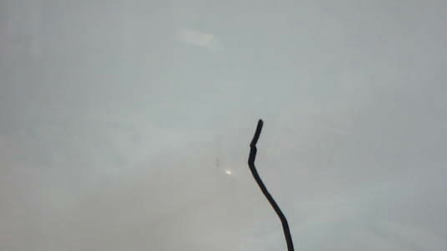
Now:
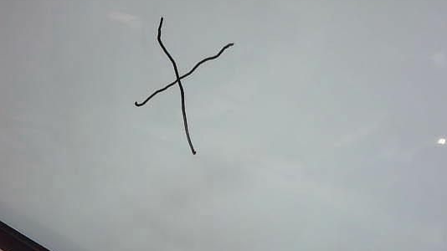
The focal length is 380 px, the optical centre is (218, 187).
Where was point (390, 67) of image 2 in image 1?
out of view
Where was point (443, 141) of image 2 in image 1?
out of view
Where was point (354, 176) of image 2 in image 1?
out of view
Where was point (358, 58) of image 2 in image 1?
out of view
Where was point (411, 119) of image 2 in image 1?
out of view
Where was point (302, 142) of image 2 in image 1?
out of view
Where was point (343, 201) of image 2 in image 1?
out of view
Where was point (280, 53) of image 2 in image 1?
out of view
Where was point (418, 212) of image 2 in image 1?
out of view
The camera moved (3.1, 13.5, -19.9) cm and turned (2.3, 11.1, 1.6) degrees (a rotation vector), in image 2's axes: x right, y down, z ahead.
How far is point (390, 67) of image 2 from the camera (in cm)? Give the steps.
Same point in image 1: out of view, so can't triangulate
Depth by eye ≈ 28.0 cm
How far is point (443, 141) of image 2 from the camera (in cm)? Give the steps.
Same point in image 1: out of view, so can't triangulate
Depth by eye ≈ 27.3 cm
